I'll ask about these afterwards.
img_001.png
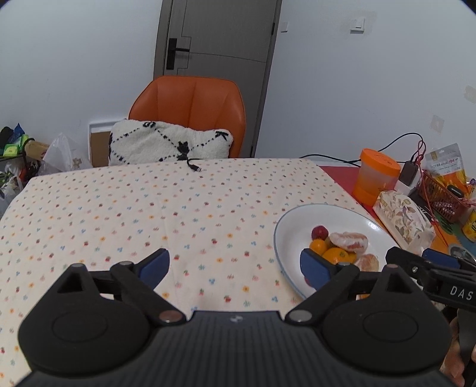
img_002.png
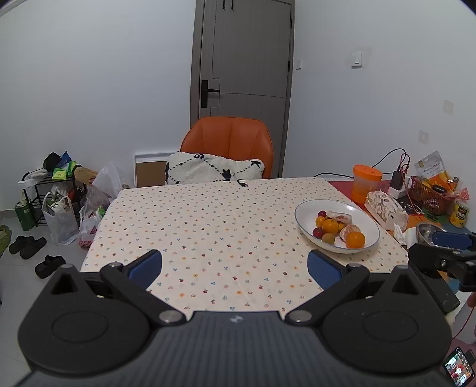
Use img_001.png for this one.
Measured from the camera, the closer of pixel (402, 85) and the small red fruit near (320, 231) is the small red fruit near (320, 231).
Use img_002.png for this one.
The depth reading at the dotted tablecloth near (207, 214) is 532 mm.
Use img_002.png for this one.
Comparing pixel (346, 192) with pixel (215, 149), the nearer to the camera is pixel (346, 192).
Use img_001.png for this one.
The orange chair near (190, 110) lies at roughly 844 mm from the camera.
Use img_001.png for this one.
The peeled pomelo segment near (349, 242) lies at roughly 247 mm from the camera.
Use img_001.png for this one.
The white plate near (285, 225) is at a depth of 283 mm.
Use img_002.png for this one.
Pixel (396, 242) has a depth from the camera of 434 mm.
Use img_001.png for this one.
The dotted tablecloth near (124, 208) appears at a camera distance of 316 mm.
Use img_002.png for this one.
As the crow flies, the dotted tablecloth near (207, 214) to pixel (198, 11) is 1747 mm.
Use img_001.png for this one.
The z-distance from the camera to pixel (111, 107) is 1291 mm.
